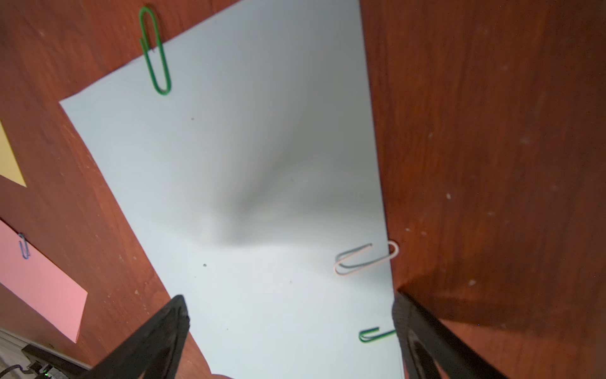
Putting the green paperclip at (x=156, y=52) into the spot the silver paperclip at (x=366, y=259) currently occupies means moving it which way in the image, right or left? right
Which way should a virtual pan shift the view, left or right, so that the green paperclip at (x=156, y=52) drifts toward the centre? left
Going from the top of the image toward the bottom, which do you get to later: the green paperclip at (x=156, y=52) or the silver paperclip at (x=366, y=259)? the silver paperclip
